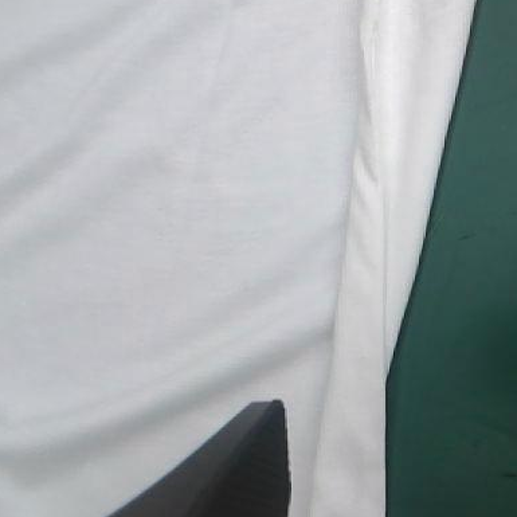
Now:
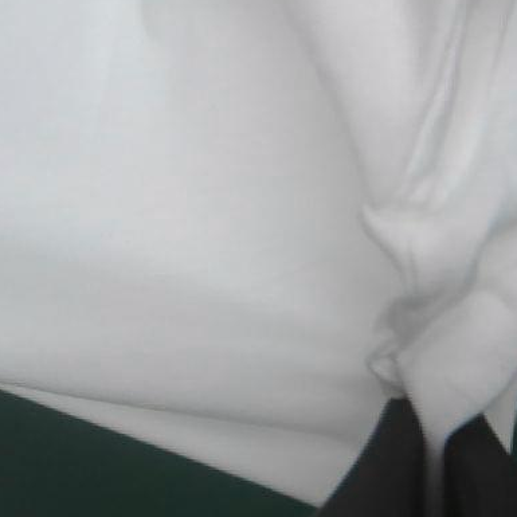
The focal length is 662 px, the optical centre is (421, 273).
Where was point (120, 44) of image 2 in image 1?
[279, 190]
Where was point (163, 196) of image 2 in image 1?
[291, 292]
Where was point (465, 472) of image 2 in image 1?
on the gripper
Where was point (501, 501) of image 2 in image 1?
on the gripper
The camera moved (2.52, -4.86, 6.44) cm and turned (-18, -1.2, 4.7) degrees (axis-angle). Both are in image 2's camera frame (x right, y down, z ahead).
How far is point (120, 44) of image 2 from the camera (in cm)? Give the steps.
Match in image 1: (279, 190)
Lens distortion: small
With the camera's turn undone = (279, 190) rotated by (18, 1.2, -4.7) degrees = (265, -23)
Parallax in x = 265 − 120 = 145 px
Pixels from centre = 265 − 421 = -156 px
Depth = (focal length × move right − pixels from centre × move ahead) / parallax = (662 × 2.52 − (-156) × 6.44) / 145 = (1668.24 − (-1004.64)) / 145 = 2672.88 / 145 = 18.4 cm
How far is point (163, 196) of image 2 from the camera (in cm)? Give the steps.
Match in image 1: (291, 292)
Lens distortion: small
With the camera's turn undone = (291, 292) rotated by (18, 1.2, -4.7) degrees = (294, 90)
Parallax in x = 294 − 163 = 131 px
Pixels from centre = 294 − 421 = -127 px
Depth = (focal length × move right − pixels from centre × move ahead) / parallax = (662 × 2.52 − (-127) × 6.44) / 131 = (1668.24 − (-817.88)) / 131 = 2486.12 / 131 = 19.0 cm
